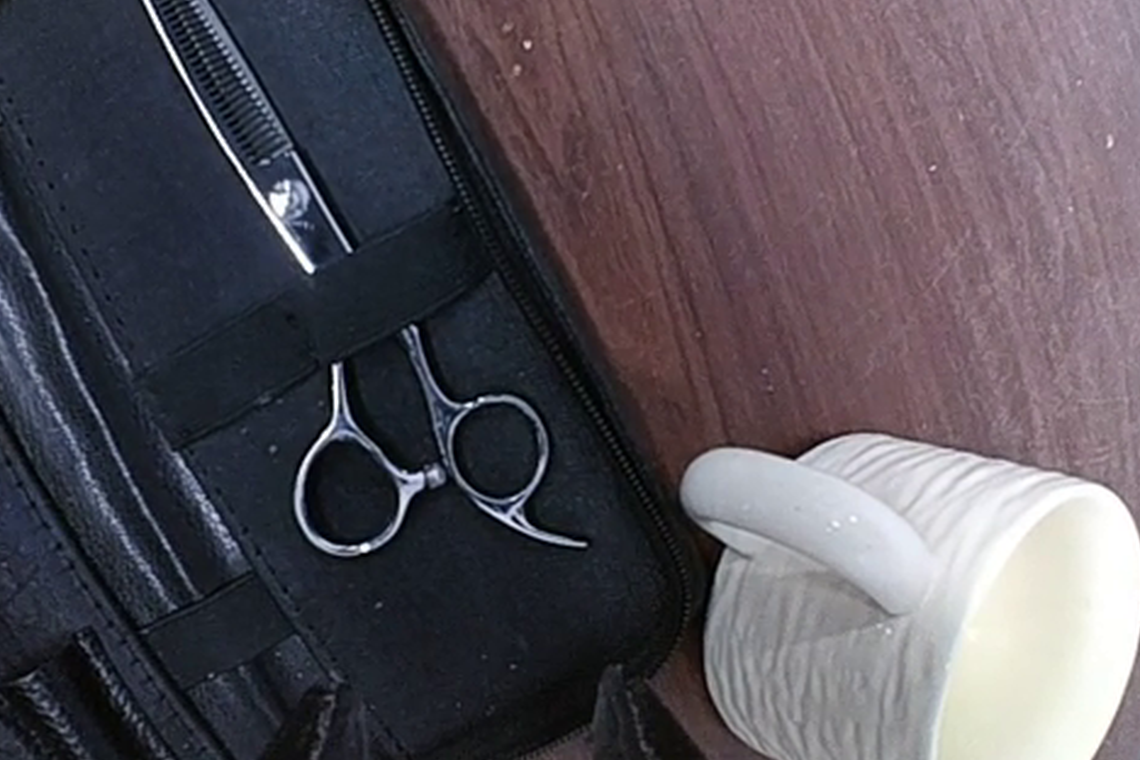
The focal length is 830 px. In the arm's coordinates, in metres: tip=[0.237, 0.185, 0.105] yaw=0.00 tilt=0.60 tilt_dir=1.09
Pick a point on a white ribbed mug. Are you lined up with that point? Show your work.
White ribbed mug: pixel (919, 634)
Spot straight below the gripper: (366, 573)
Error right in the image ≈ 0.100 m
Error up in the image ≈ -0.015 m
Image right, in the arm's axes = (cos(yaw), sin(yaw)) = (cos(0.00), sin(0.00)) = (1.000, 0.000)
Image up, in the arm's axes = (-sin(yaw), cos(yaw)) = (0.000, 1.000)
Move = error right × image right + error up × image up = 0.100 × (1.000, 0.000) + (-0.015) × (0.000, 1.000) = (0.100, -0.015) m
Target = tip + move = (0.237, 0.185) + (0.100, -0.015) = (0.337, 0.170) m
Distance to move = √(0.100² + (-0.015)²) = 0.101 m
Lined up (within 0.02 m)? 0.101 ≥ 0.02, so no
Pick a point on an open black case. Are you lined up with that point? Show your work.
Open black case: pixel (42, 429)
Spot straight below the gripper: (366, 573)
Error right in the image ≈ -0.069 m
Error up in the image ≈ 0.031 m
Image right, in the arm's axes = (cos(yaw), sin(yaw)) = (cos(0.00), sin(0.00)) = (1.000, 0.000)
Image up, in the arm's axes = (-sin(yaw), cos(yaw)) = (0.000, 1.000)
Move = error right × image right + error up × image up = -0.069 × (1.000, 0.000) + 0.031 × (0.000, 1.000) = (-0.069, 0.031) m
Target = tip + move = (0.237, 0.185) + (-0.069, 0.031) = (0.168, 0.216) m
Distance to move = √((-0.069)² + 0.031²) = 0.076 m
Lined up (within 0.02 m)? 0.076 ≥ 0.02, so no
